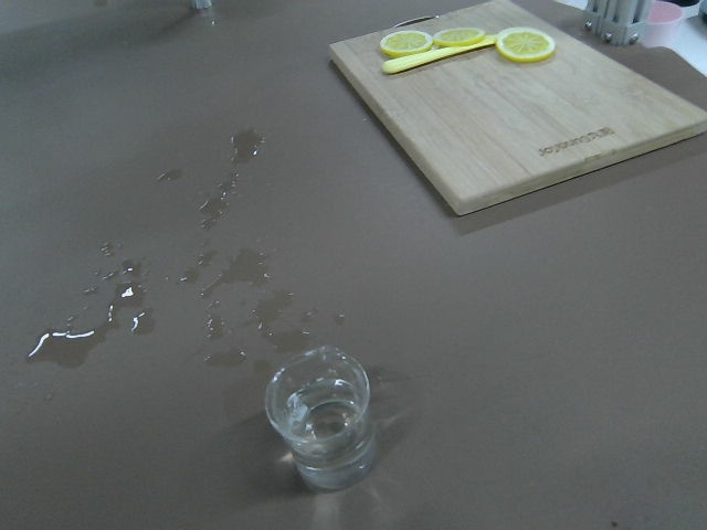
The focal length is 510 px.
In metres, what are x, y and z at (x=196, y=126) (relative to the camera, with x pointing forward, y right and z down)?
(0.547, -0.170, -0.147)

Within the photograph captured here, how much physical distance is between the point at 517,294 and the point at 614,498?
0.442 feet

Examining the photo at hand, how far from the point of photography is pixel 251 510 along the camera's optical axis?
0.27 meters

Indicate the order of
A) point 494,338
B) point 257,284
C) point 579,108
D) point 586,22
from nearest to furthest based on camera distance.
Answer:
point 494,338, point 257,284, point 579,108, point 586,22

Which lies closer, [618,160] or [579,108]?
[618,160]

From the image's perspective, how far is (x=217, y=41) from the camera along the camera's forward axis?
70.2 centimetres

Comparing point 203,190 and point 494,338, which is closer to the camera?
point 494,338

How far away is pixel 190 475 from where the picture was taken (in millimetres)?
284

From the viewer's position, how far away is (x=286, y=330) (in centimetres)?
34.5

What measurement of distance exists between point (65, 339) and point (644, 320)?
1.277ft

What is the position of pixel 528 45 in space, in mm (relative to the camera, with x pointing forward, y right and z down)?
(533, 181, -227)

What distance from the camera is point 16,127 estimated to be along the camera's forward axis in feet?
1.95

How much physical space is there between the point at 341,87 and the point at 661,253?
0.37 m

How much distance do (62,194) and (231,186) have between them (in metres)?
0.17

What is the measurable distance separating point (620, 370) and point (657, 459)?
5.3 cm

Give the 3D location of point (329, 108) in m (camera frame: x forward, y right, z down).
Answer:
(0.541, -0.027, -0.164)

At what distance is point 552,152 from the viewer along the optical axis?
1.373 ft

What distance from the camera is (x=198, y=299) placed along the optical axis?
1.229ft

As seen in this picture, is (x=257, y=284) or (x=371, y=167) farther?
(x=371, y=167)

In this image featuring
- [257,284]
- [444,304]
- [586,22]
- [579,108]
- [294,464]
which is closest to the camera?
[294,464]

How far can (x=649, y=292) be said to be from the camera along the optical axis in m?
0.33

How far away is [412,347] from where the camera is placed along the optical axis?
32.5cm

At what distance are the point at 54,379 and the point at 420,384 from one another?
0.24 metres
